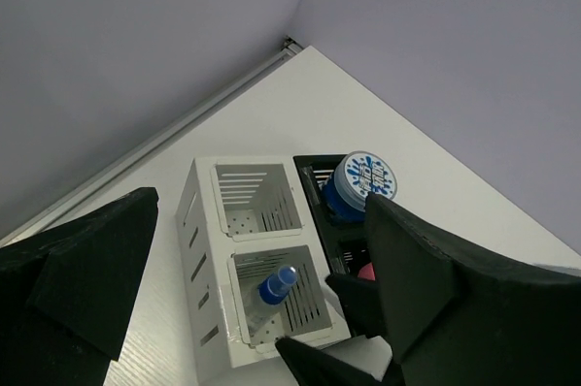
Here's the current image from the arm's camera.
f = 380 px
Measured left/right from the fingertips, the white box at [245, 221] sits 3.0 centimetres to the left.
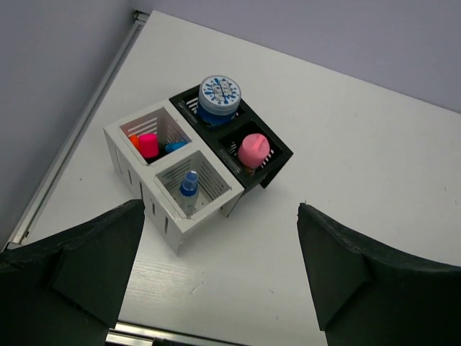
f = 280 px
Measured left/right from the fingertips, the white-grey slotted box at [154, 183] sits 9.5 centimetres to the left.
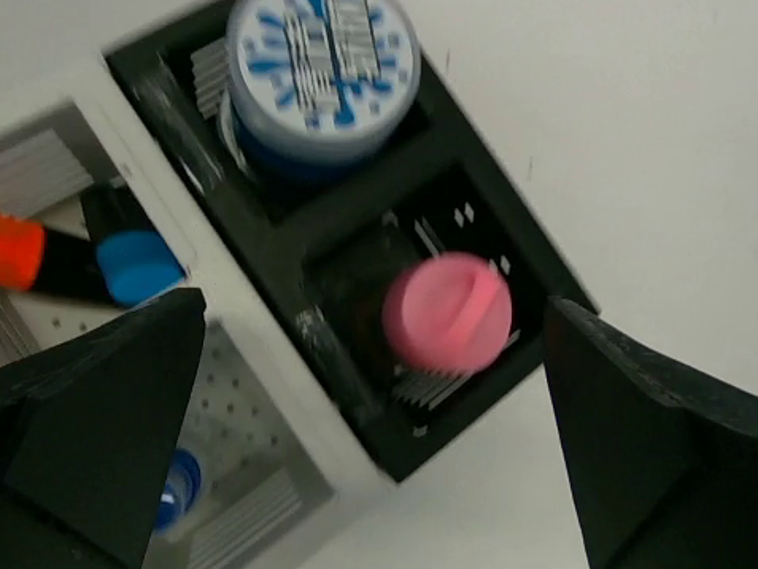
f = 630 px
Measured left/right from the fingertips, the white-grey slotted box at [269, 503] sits 4.5 centimetres to the left.
